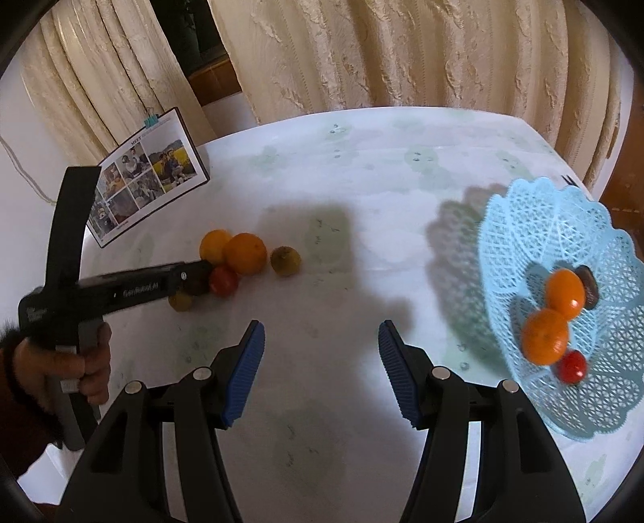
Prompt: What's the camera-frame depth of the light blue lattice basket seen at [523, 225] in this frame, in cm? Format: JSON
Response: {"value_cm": 15.8}

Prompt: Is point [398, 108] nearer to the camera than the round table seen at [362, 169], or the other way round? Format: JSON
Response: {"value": "round table seen at [362, 169]"}

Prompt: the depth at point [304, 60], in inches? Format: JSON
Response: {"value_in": 16.5}

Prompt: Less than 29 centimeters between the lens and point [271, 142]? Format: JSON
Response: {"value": false}

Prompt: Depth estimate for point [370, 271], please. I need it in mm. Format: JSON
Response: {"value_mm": 200}

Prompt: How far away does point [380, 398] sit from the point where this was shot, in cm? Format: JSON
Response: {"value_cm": 14.4}

